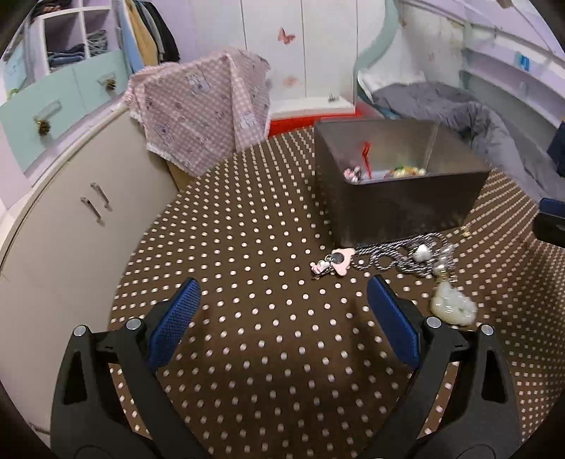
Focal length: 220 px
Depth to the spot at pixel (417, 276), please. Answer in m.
about 0.139 meters
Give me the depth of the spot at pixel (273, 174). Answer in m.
about 0.241 meters
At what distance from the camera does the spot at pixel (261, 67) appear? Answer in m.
about 1.080 meters
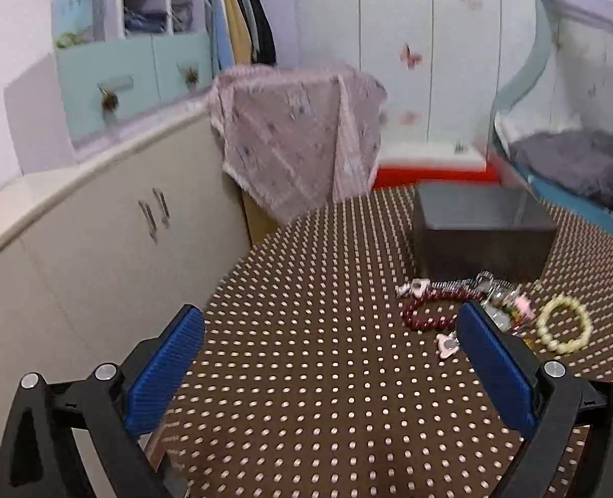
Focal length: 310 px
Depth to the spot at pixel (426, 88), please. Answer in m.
about 1.455 meters
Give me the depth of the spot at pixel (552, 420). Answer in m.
about 0.045 meters
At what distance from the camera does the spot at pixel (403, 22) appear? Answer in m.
about 1.268 meters
